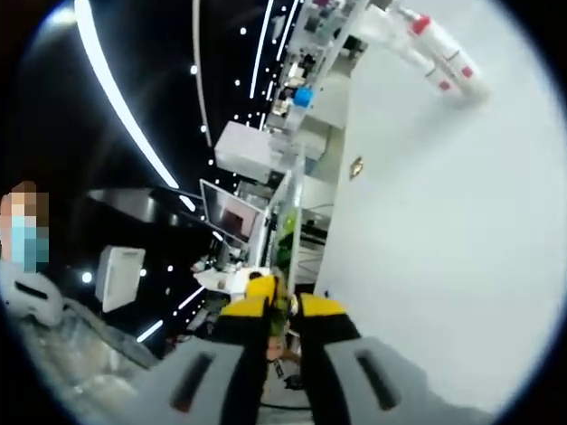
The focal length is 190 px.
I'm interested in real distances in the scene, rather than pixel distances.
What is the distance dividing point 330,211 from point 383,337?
190.8 cm

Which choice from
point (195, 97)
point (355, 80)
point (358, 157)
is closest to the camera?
point (358, 157)

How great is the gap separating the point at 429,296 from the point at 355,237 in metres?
0.23

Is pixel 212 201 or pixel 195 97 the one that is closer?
pixel 212 201

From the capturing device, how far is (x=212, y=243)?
4974mm

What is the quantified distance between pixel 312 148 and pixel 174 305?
566.5 cm

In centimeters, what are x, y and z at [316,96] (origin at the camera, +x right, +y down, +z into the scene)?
(47.7, -166.2, 231.3)

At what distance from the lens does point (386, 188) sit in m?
0.33

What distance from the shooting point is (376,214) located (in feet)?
1.10

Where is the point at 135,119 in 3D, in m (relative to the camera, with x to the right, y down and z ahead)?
(-1.572, -0.981, 1.360)

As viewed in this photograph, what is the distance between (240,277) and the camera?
266 mm

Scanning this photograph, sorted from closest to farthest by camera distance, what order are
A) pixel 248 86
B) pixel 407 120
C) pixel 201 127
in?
pixel 407 120, pixel 201 127, pixel 248 86

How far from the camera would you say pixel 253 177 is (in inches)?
201.06

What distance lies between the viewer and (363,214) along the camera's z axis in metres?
0.39

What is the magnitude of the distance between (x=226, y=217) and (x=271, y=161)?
154.45 inches

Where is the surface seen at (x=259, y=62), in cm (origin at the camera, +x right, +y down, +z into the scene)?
(-69.8, -426.4, 412.0)

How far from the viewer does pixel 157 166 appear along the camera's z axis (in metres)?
2.23

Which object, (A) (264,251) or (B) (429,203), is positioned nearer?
(B) (429,203)

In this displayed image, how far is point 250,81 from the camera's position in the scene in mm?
4524

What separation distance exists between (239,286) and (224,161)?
194.39 inches

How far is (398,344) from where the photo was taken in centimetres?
16.6

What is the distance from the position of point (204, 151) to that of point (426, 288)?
4867mm

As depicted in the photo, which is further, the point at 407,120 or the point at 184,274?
the point at 184,274
